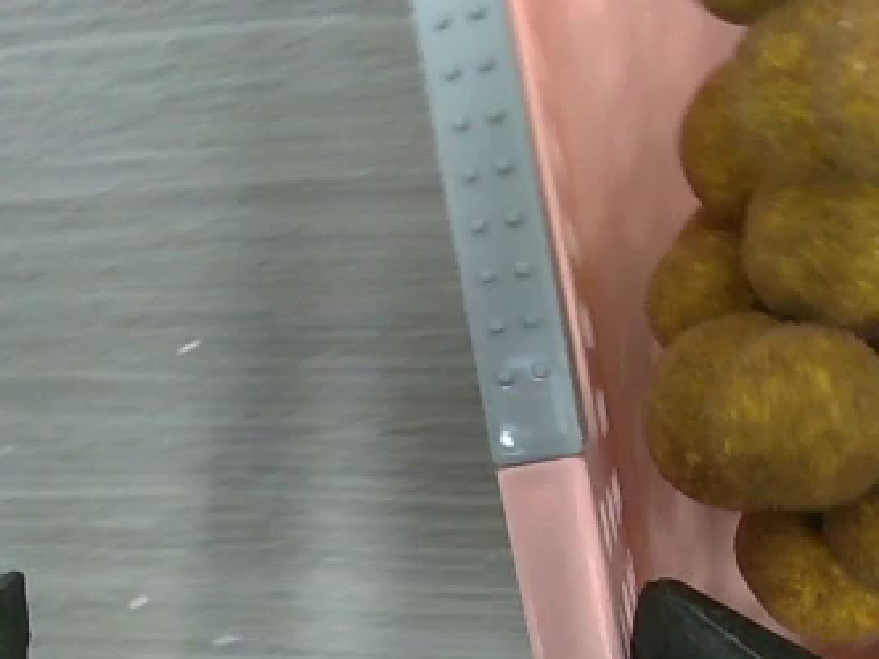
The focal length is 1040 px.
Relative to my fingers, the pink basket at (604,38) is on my right.
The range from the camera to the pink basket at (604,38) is 198 mm.
